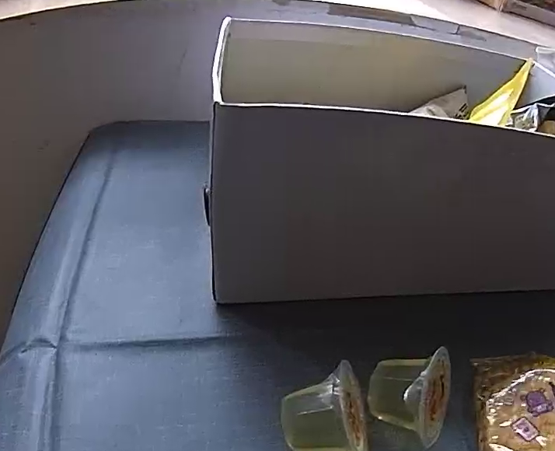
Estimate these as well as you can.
straight-line distance the white box at x=410, y=204 to the blue-covered bench at x=115, y=329 - 17.6 cm
the white box at x=410, y=204 depth from viewpoint - 24.7 cm
the blue-covered bench at x=115, y=329 camera range - 25.6 cm
lens-to-spot at x=539, y=260 distance - 28.4 cm
measured depth of the spot at x=116, y=373 - 23.2 cm
distance camera to the spot at x=487, y=66 - 40.6 cm
the spot at x=448, y=415 z-depth - 21.7 cm
camera-to-spot at x=391, y=343 distance - 25.7 cm
